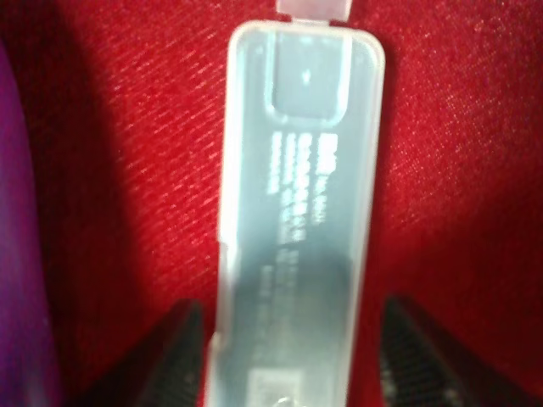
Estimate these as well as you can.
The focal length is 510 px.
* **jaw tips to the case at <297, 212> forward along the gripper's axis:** 8 mm
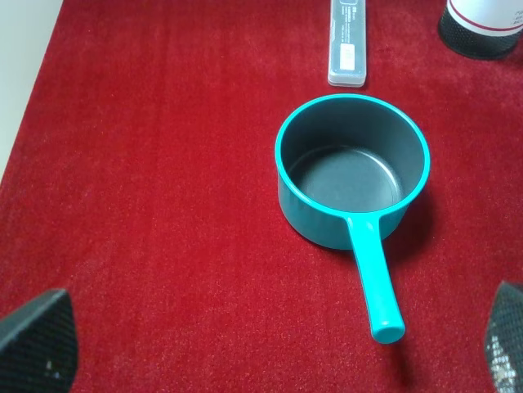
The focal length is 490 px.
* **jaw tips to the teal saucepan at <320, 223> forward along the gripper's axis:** 217 mm
